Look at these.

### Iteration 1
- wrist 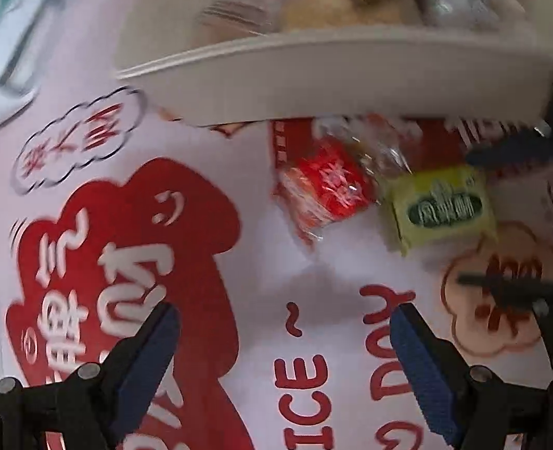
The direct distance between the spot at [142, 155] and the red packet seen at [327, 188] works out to 6.3 in.
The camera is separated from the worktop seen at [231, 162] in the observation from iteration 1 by 8.6 in.

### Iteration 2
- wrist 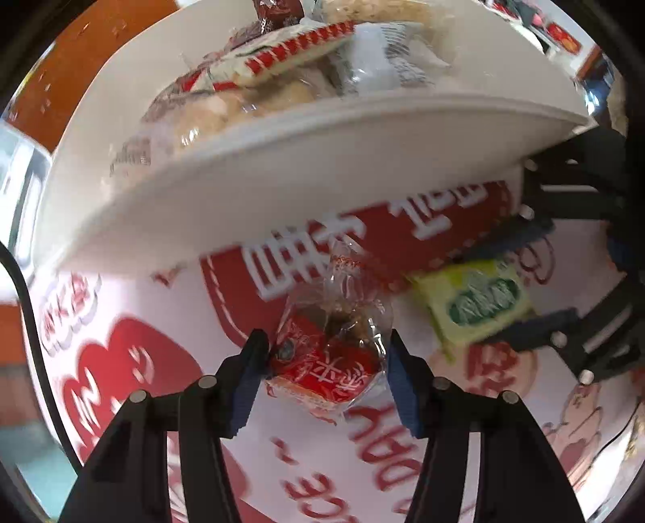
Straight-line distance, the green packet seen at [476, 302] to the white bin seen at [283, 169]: 4.0 in.
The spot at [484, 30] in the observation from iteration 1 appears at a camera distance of 5.9 in.
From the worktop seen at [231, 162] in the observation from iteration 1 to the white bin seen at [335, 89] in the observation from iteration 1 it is 3.5 in.
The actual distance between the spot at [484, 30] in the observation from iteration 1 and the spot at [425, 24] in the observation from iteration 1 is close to 1.6 in.
